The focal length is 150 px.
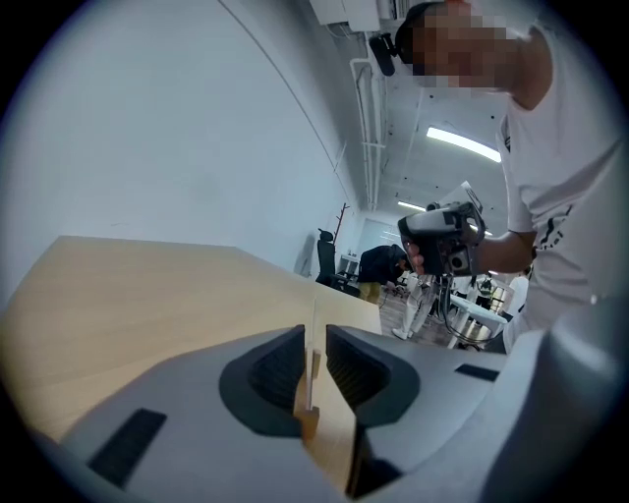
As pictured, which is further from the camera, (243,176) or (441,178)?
(441,178)

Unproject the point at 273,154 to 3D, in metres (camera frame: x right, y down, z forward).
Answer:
(-0.318, -0.762, 1.008)

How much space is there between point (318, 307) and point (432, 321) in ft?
12.495

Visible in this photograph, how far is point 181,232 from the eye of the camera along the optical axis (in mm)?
617

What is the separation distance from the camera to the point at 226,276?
47.8cm

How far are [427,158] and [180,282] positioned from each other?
429.1cm

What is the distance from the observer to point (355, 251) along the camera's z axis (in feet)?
15.690

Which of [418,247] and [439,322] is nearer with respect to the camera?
[418,247]

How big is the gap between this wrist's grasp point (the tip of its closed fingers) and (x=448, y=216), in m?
0.210

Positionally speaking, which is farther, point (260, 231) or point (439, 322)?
point (439, 322)

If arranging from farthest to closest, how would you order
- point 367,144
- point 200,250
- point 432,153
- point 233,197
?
point 432,153 > point 367,144 > point 233,197 > point 200,250

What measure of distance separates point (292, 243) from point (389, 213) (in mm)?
3964

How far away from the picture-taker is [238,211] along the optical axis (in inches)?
36.43

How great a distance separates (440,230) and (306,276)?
7.498ft

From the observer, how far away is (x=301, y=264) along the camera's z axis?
2.086 m

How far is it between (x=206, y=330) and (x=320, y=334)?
0.248m

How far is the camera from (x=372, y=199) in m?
4.074

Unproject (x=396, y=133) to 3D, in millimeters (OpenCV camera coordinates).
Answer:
(1654, -2426, 2295)

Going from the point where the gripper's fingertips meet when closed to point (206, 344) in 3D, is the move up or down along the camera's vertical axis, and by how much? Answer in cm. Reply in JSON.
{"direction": "down", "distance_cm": 9.8}

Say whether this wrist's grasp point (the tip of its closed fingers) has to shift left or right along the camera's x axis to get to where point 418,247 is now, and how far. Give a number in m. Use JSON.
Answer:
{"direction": "right", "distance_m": 0.156}

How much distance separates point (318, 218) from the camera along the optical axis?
7.020 ft

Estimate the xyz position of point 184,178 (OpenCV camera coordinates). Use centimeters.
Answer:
(-64.0, -36.6, 54.4)

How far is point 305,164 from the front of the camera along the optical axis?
1.411 metres

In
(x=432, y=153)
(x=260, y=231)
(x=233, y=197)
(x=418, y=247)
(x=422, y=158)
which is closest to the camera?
(x=418, y=247)

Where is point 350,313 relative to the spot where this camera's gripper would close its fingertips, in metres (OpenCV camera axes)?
(0.118, 0.164, 0.386)

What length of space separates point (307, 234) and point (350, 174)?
5.852 feet

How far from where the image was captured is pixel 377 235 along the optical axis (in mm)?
4532
